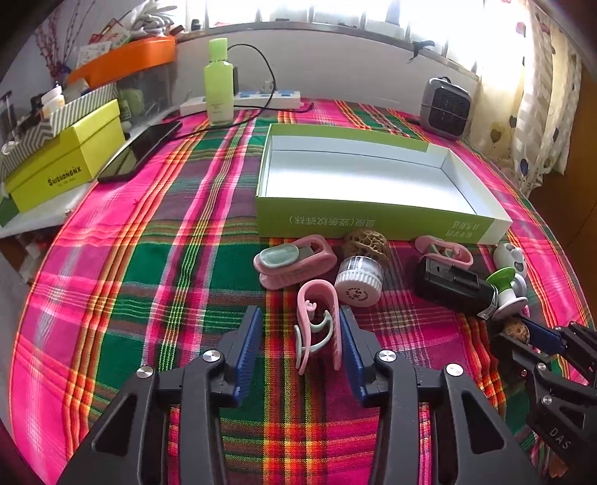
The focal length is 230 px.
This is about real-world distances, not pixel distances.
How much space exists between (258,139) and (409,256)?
235 millimetres

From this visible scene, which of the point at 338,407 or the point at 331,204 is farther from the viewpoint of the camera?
the point at 331,204

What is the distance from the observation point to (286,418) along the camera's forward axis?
9.2 cm

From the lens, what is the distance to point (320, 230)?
0.156m

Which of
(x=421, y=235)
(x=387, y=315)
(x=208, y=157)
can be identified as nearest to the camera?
(x=387, y=315)

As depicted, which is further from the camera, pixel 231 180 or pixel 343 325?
pixel 231 180

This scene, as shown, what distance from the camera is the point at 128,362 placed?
100 millimetres

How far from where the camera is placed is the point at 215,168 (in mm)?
230

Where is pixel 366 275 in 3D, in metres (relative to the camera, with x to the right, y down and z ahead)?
(0.037, 0.011, 0.119)

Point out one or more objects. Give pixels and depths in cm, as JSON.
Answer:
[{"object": "empty green box", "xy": [373, 220], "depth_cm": 15.1}, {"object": "white cap", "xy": [358, 284], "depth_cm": 11.8}, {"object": "pale green hook", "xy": [329, 322], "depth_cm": 11.8}, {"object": "heater", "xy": [446, 106], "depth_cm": 33.6}]

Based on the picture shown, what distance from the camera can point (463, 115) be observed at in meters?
0.336

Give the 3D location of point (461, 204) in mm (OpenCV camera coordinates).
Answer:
(191, -57, 215)

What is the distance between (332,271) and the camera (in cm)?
15.0

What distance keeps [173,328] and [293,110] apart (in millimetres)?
428

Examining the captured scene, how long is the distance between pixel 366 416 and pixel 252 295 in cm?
9.7

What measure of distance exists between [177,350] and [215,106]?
35.0cm

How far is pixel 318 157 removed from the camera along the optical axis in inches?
9.65

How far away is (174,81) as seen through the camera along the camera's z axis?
0.442 metres
